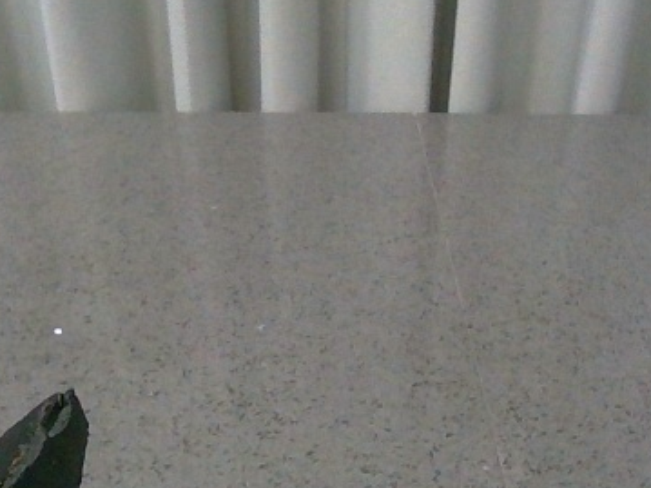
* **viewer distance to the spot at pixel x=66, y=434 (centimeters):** 9.2
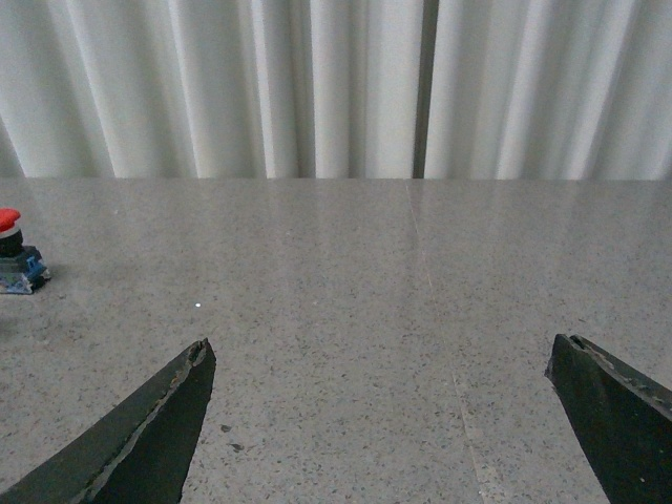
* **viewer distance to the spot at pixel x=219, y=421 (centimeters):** 27.4
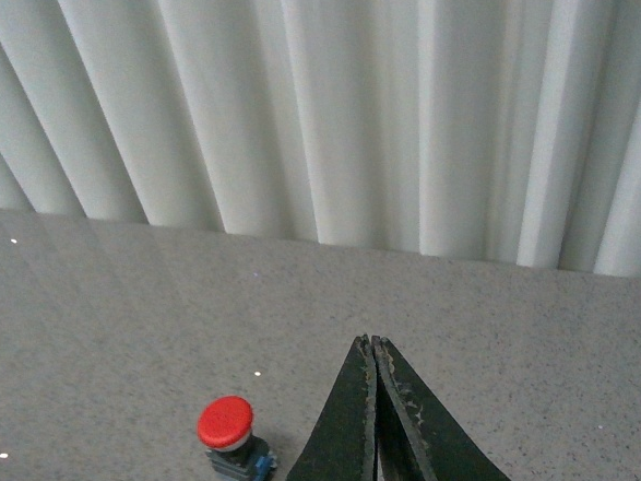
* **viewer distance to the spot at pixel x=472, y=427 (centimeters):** 34.0
